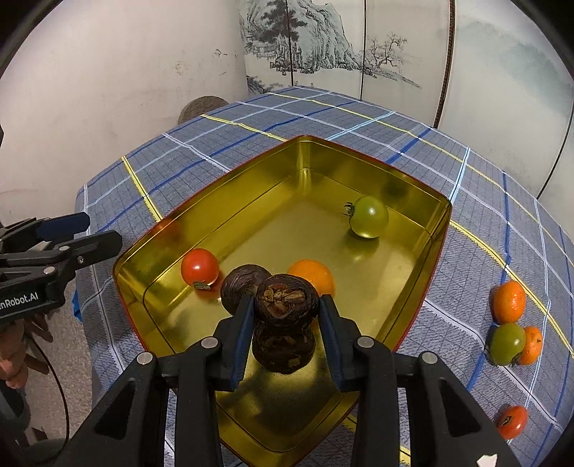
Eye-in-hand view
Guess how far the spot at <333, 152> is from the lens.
21.7 cm.
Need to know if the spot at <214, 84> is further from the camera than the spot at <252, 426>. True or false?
True.
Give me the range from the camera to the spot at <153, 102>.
109.0 cm.
